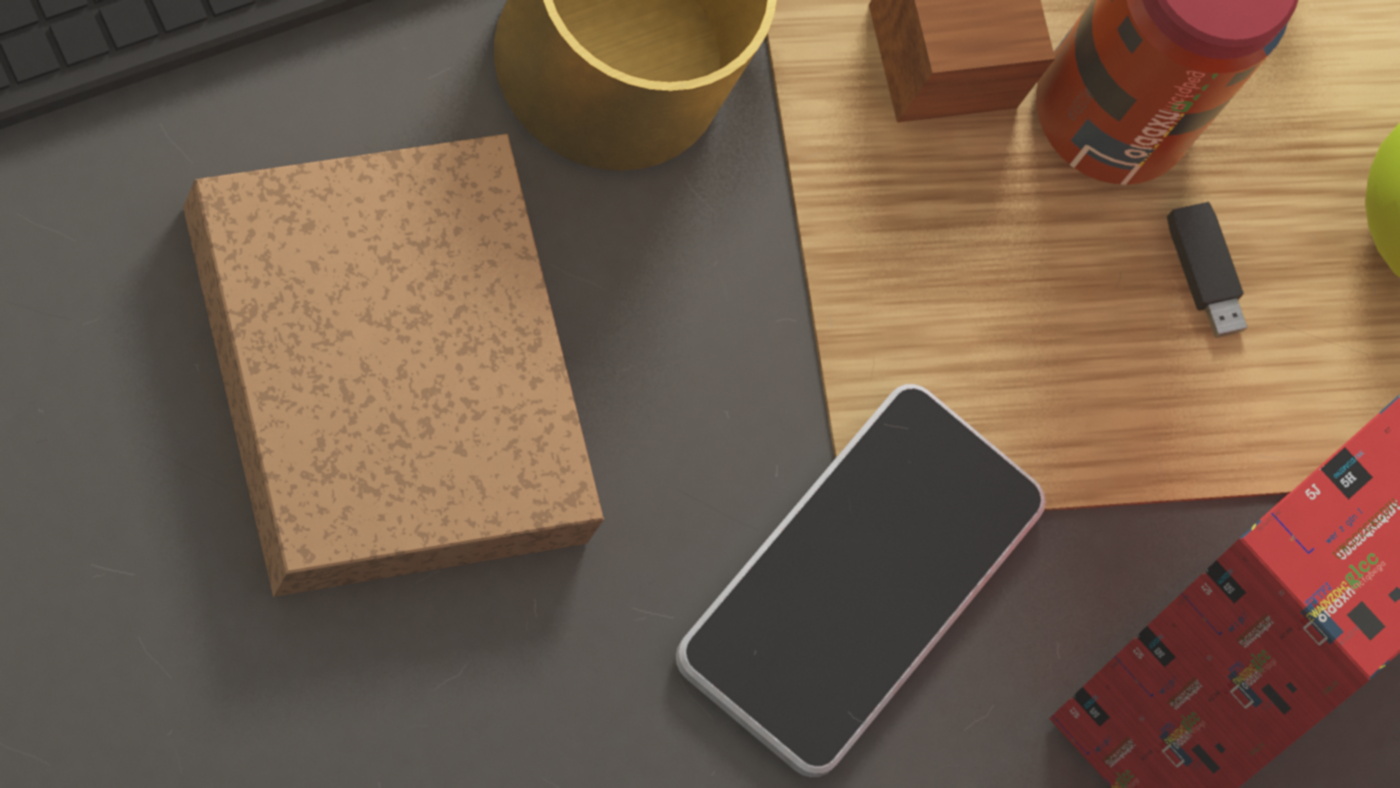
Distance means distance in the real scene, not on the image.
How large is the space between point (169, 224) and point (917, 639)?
30.2 cm

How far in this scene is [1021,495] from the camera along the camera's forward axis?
198.0cm

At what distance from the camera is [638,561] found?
194.8 centimetres

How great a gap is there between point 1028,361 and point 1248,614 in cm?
23.1

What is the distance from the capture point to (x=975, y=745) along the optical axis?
1.955 metres

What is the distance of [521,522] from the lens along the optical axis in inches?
75.27

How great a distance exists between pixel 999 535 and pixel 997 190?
13.7 centimetres

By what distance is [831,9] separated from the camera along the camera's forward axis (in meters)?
2.036

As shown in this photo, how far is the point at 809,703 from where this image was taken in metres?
1.933

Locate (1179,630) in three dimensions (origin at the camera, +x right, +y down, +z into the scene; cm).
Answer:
(16.0, 7.9, 184.3)

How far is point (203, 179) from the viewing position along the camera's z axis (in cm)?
192.6

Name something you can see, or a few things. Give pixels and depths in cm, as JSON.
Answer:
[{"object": "phone", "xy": [860, 580], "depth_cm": 195.4}]

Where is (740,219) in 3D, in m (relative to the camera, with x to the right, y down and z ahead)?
(0.015, -0.063, 2.002)

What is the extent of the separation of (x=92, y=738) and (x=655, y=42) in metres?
0.337

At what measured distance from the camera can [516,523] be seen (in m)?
1.911
